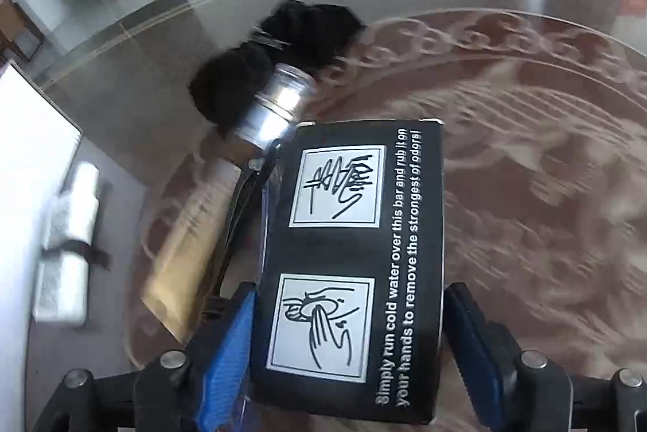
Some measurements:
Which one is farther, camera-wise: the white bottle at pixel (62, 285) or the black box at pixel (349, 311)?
the white bottle
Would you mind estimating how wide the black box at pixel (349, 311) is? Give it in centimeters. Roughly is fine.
5 cm
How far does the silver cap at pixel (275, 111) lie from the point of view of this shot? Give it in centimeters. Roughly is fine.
16 cm
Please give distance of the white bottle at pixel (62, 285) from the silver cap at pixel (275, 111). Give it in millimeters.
158 mm
